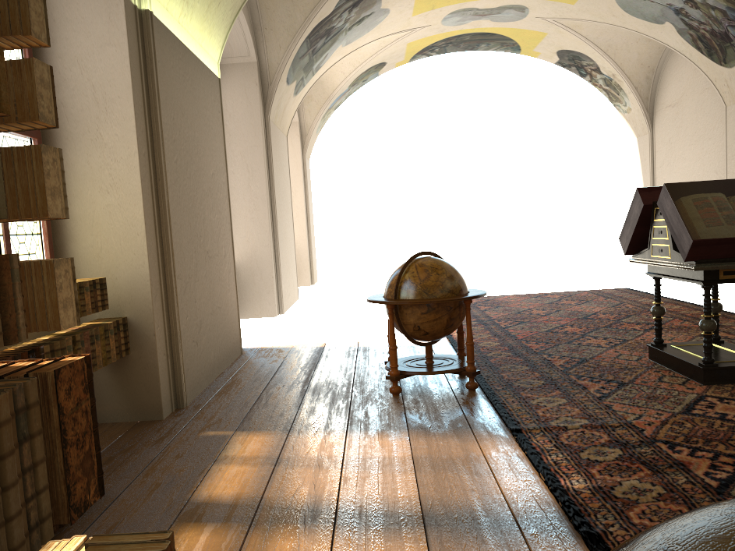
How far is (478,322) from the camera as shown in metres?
11.7

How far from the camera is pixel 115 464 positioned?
535 cm

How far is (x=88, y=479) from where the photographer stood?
8.71 feet

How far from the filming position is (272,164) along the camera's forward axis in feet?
48.5

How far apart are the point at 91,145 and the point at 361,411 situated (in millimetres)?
3564

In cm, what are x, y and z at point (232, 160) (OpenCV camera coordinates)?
(-278, -238, 1429)

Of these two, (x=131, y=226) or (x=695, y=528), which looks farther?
(x=131, y=226)

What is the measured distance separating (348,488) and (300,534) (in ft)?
2.37

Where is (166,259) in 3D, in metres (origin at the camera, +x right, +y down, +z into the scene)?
(-2.03, -0.16, 6.95)

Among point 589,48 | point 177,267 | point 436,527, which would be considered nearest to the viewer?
point 436,527

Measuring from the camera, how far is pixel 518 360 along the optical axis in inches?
328

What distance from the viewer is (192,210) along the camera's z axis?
26.1 feet

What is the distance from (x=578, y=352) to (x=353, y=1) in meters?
9.73

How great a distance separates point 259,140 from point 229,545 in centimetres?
1137

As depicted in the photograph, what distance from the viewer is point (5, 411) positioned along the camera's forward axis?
2.14m

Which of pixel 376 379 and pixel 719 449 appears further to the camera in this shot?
pixel 376 379

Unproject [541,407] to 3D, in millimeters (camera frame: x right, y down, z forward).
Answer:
(1564, 1186, 6213)

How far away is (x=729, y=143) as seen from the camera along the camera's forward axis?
1754 cm

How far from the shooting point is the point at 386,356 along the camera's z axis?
365 inches

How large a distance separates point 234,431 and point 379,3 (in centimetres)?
1272

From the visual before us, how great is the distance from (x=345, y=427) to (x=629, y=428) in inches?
91.7

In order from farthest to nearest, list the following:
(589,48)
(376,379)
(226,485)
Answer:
(589,48) → (376,379) → (226,485)
